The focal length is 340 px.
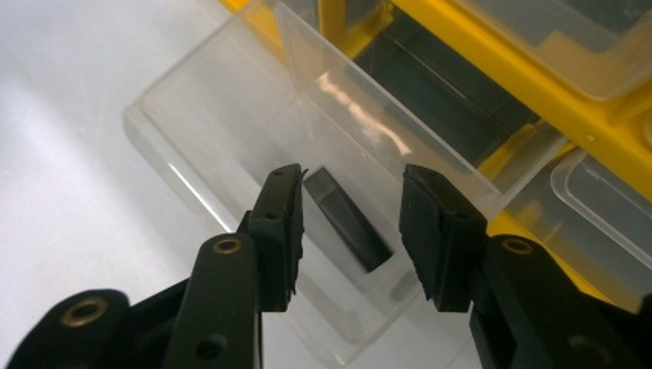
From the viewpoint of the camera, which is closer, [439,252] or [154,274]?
[439,252]

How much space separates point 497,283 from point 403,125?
0.079 metres

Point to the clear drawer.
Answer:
[254,146]

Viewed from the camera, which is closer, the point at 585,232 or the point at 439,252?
the point at 439,252

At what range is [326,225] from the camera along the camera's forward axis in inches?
8.31

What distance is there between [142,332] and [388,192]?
171 mm

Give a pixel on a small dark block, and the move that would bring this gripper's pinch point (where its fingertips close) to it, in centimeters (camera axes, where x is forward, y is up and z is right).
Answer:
[346, 220], offset (6.8, -1.3, 0.3)

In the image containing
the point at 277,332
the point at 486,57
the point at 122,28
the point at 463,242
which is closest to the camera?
the point at 463,242

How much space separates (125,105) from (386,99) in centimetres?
20.2

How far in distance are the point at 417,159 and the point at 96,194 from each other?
208 mm

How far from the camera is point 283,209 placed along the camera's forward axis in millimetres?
80

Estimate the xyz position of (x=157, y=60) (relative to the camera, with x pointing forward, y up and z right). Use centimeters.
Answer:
(24.6, 9.1, -12.4)

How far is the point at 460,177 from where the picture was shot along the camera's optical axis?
12.2 cm

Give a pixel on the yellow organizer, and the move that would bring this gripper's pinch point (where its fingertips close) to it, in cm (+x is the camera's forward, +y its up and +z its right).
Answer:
(538, 85), offset (-1.2, 3.6, 5.6)

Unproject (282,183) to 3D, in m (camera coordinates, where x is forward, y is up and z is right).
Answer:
(0.095, 0.000, -0.012)

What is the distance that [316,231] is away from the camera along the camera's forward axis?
0.210 meters

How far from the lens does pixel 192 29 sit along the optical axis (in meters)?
0.252

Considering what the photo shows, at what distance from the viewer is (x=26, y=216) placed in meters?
0.219

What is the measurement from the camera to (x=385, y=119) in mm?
142

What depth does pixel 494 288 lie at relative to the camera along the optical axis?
6.5cm
